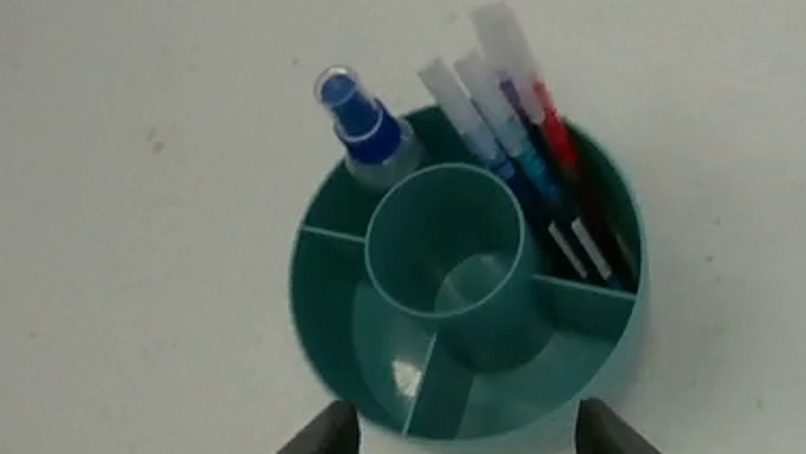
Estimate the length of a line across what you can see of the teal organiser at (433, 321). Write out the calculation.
Physical size: about 14.9 cm
Opposite edges: (294, 257), (646, 301)
Size in the image = sqrt((646 - 294)^2 + (301 - 257)^2) = 355 px
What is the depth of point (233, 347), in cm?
45.8
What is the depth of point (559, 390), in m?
0.39
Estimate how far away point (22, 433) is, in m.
0.47
